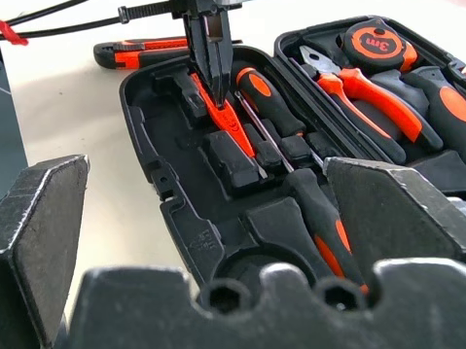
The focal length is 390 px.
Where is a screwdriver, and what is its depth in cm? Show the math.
Location: (321, 217)
Endpoints: (290, 194), (315, 179)
Apparent span = sqrt((315 - 290)^2 + (194 - 179)^2) = 29 px
Physical span: about 1.9 cm
Depth = focal length * physical span / apparent span = 390 * 1.9 / 29 = 25.6 cm
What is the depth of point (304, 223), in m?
0.243
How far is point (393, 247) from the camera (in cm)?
7.3
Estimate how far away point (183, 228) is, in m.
0.235
